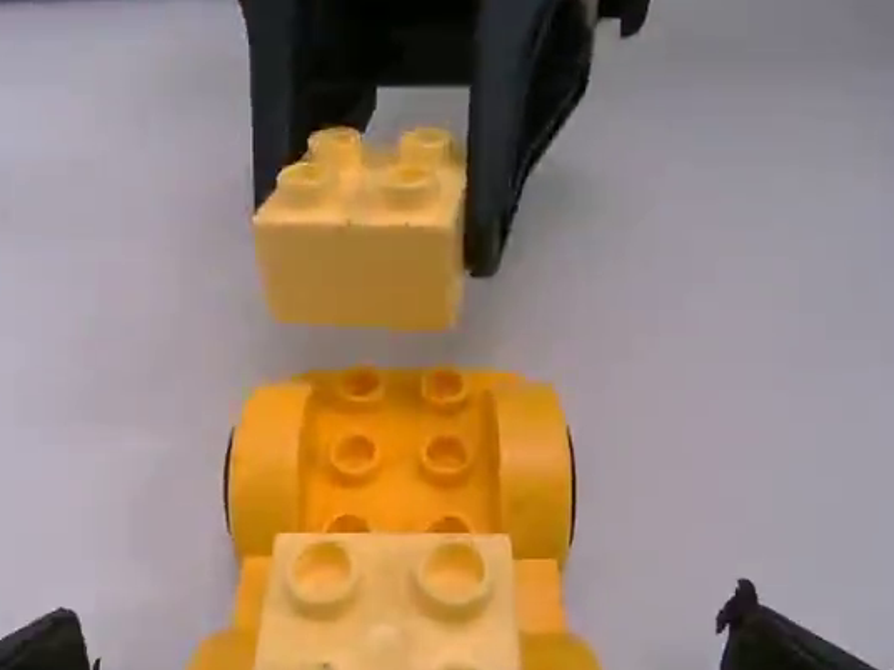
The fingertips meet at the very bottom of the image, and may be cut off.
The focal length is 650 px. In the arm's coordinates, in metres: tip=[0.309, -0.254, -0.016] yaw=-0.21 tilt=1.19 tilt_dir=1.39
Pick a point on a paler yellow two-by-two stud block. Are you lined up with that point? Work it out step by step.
Paler yellow two-by-two stud block: pixel (387, 669)
Spot straight below the gripper: (406, 642)
Offset right in the picture ~ 0.000 m
Offset up in the picture ~ -0.010 m
Picture right, in the arm's axes = (cos(yaw), sin(yaw)) = (cos(-0.21), sin(-0.21)) = (0.978, -0.208)
Picture up, in the arm's axes = (-sin(yaw), cos(yaw)) = (0.208, 0.978)
Move = offset right * picture right + offset up * picture up = 0.000 * (0.978, -0.208) + (-0.010) * (0.208, 0.978) = (-0.002, -0.010) m
New position = tip + move = (0.309, -0.254) + (-0.002, -0.010) = (0.307, -0.264) m
Distance to move = sqrt((-0.002)**2 + (-0.010)**2) = 0.010 m
Lined up (within 0.02 m)? 0.010 < 0.02, so yes
